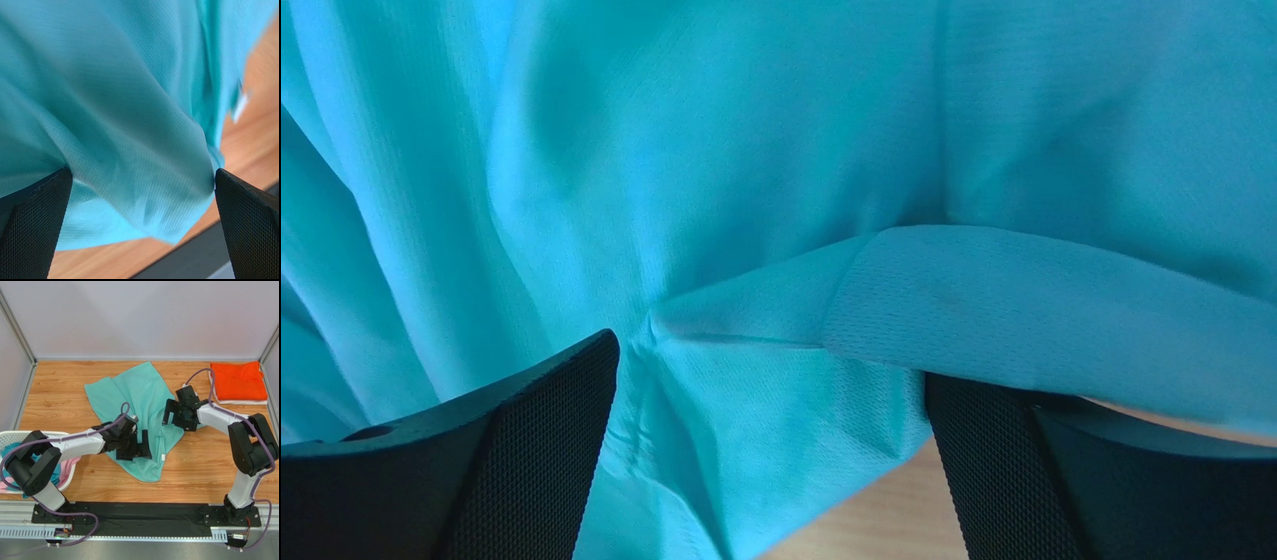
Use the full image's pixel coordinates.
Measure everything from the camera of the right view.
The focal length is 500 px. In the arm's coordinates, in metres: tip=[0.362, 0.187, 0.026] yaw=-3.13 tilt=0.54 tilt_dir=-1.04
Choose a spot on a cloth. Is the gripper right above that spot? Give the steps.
Cloth: pixel (724, 153)
Spot straight below the gripper: (778, 322)
Error right in the image: about -0.015 m
Error up in the image: about 0.052 m
Image right, in the arm's axes = (cos(yaw), sin(yaw)) = (cos(-3.13), sin(-3.13)) = (-1.000, -0.012)
Image up, in the arm's axes = (-sin(yaw), cos(yaw)) = (0.012, -1.000)
Move = error right * image right + error up * image up = -0.015 * (-1.000, -0.012) + 0.052 * (0.012, -1.000) = (0.016, -0.052) m
New position = tip + move = (0.362, 0.187) + (0.016, -0.052) = (0.378, 0.135) m
Length of the move = sqrt(0.016^2 + (-0.052)^2) = 0.054 m
Lined up (within 0.02 m)? 0.054 >= 0.02, so no
